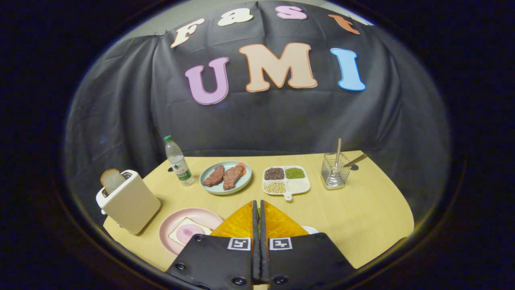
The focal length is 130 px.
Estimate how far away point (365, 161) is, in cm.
48.7
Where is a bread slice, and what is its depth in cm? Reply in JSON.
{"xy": [186, 222], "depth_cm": 27.7}
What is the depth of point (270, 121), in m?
0.70
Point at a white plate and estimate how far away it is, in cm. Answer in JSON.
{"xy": [297, 185], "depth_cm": 42.4}
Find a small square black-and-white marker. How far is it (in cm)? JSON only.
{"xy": [238, 243], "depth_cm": 6.3}
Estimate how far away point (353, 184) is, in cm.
38.4
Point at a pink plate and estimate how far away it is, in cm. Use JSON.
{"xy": [201, 216], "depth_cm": 31.6}
